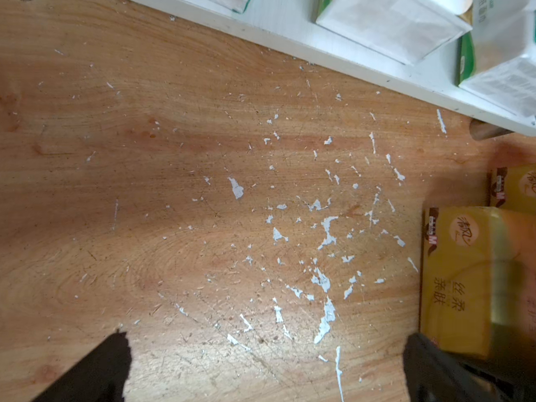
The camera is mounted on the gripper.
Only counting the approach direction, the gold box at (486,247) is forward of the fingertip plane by 5 in.
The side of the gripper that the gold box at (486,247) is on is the right.
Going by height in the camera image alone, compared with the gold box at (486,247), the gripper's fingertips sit lower.
